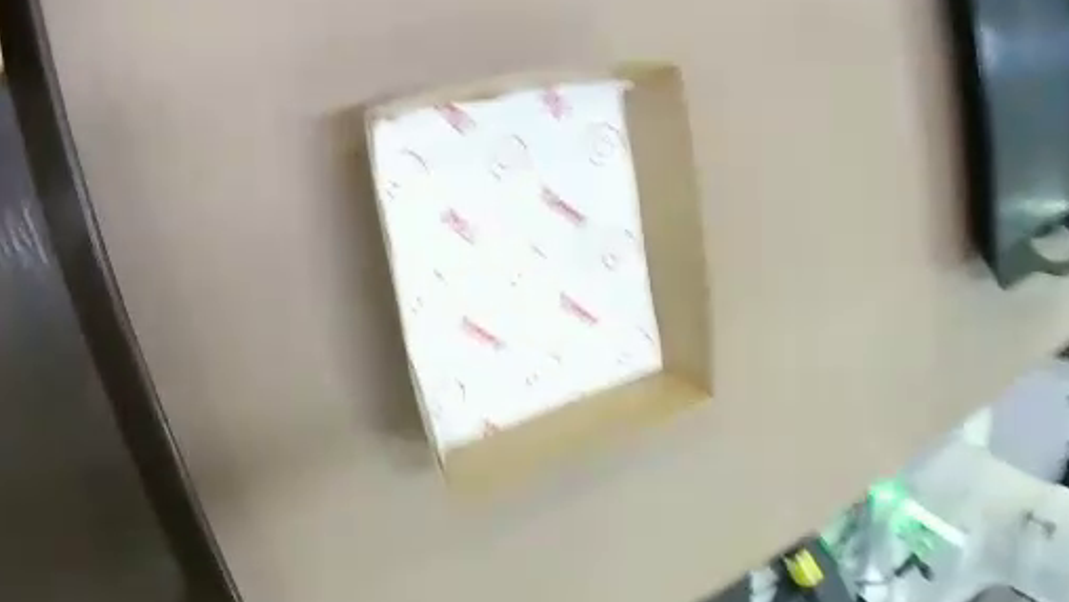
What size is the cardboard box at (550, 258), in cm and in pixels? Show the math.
Real span ≈ 15.0 cm
Endpoints: (518, 77), (585, 446)
Span in the image = √((585 - 518)² + (446 - 77)²) = 375 px
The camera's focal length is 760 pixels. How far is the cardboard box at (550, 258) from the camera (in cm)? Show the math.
Distance = focal length × real span / span in the image = 760 × 15.0 / 375 = 30.4 cm
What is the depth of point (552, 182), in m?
0.29
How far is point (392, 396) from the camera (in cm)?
29.4
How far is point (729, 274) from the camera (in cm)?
34.4
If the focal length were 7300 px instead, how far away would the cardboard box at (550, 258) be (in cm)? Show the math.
Distance = focal length × real span / span in the image = 7300 × 15.0 / 375 = 292.0 cm
